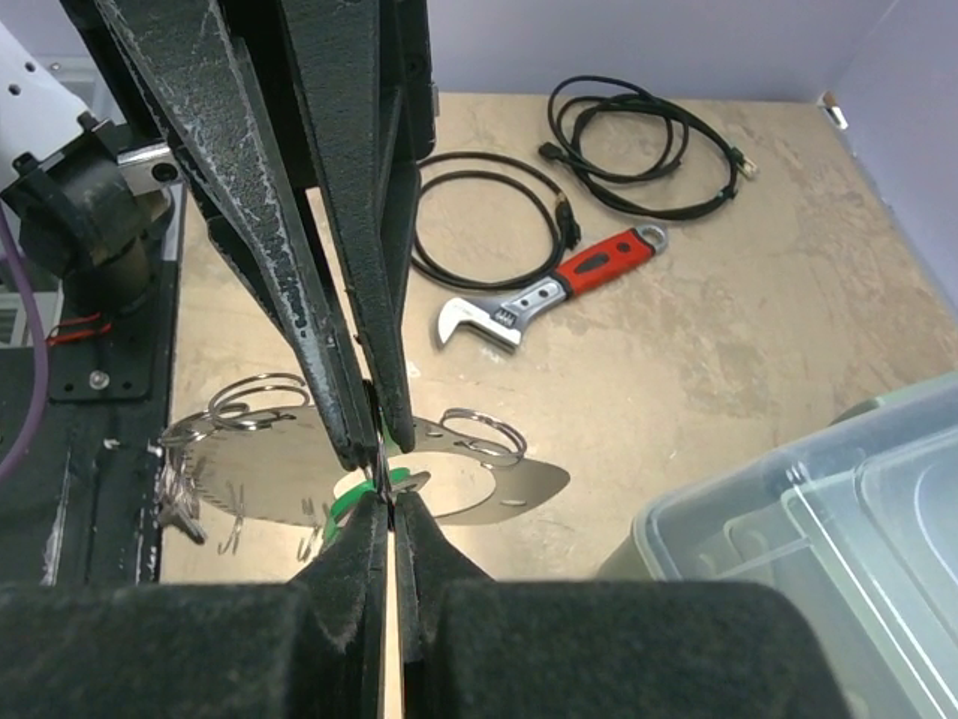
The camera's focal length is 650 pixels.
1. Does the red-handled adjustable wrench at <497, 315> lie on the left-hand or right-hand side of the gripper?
I'm going with right.
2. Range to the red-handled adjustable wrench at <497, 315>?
53.5cm.
